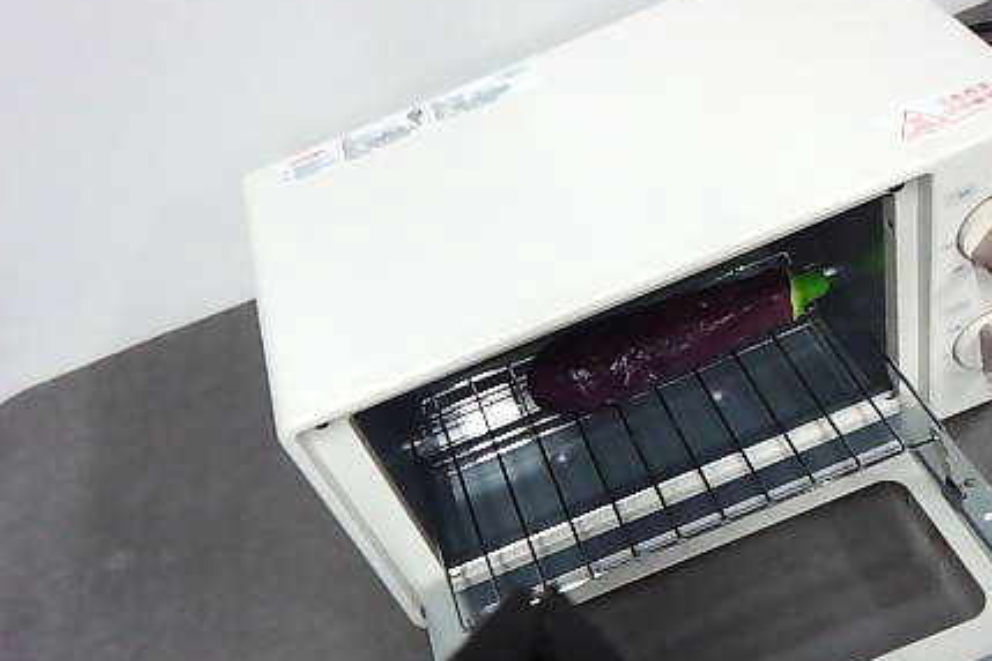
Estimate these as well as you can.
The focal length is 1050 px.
Query: Hey, how wide's the eggplant?
Result: Roughly 39 mm.
Query: Report the longest visible dimension of the eggplant.
Result: Probably 170 mm.
Query: What's the camera depth reading for the open door?
Result: Depth: 543 mm.
Query: How far is it from the open door @ (819, 620) over to the eggplant @ (667, 345)?
Result: It's about 163 mm.
